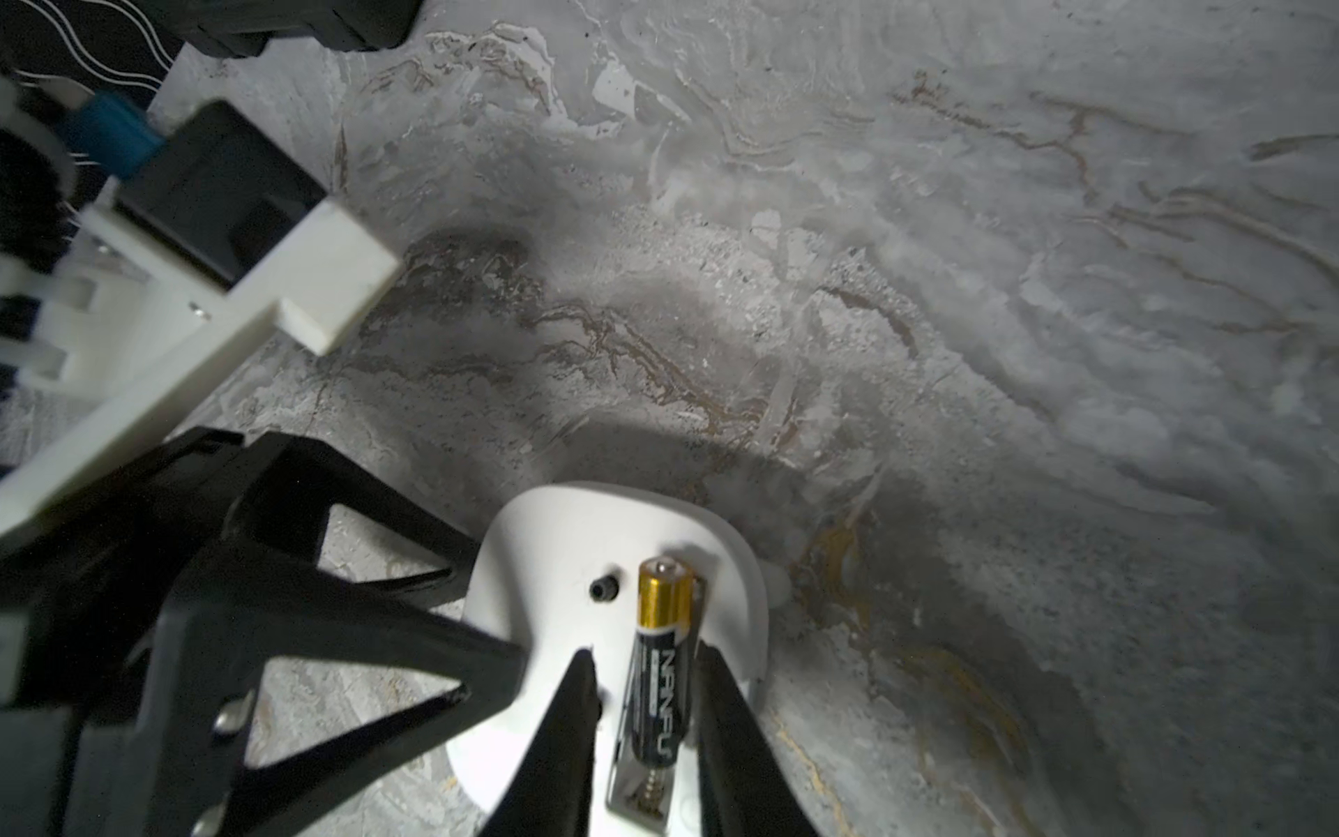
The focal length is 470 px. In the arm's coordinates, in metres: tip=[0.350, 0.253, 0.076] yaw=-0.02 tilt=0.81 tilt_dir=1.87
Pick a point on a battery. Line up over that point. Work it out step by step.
Battery: pixel (660, 674)
Going straight down, the gripper lands at: (667, 666)
Gap right in the picture ≈ -0.002 m
Gap up in the picture ≈ -0.002 m
Picture right, in the arm's axes = (cos(yaw), sin(yaw)) = (cos(-0.02), sin(-0.02)) = (1.000, -0.020)
Picture up, in the arm's axes = (-sin(yaw), cos(yaw)) = (0.020, 1.000)
Move = gap right · picture right + gap up · picture up = -0.002 · (1.000, -0.020) + (-0.002) · (0.020, 1.000) = (-0.002, -0.002) m
New position = tip + move = (0.350, 0.253) + (-0.002, -0.002) = (0.348, 0.251) m
Length of the move = √((-0.002)² + (-0.002)²) = 0.003 m
Lined up to begin with (within 0.02 m)? 0.003 < 0.02, so yes
